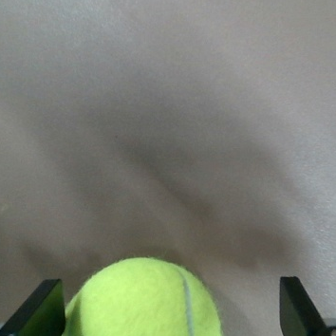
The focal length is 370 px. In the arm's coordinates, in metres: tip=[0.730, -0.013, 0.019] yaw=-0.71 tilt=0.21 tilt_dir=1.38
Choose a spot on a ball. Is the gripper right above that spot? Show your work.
Ball: pixel (138, 325)
Where the gripper would land: (172, 292)
Error right in the picture ≈ -0.006 m
Error up in the picture ≈ -0.001 m
Picture right, in the arm's axes = (cos(yaw), sin(yaw)) = (cos(-0.71), sin(-0.71)) = (0.758, -0.652)
Picture up, in the arm's axes = (-sin(yaw), cos(yaw)) = (0.652, 0.758)
Move = error right × picture right + error up × picture up = -0.006 × (0.758, -0.652) + (-0.001) × (0.652, 0.758) = (-0.005, 0.003) m
Target = tip + move = (0.730, -0.013) + (-0.005, 0.003) = (0.725, -0.010) m
Distance to move = √((-0.005)² + 0.003²) = 0.006 m
Lined up (within 0.02 m)? 0.006 < 0.02, so yes
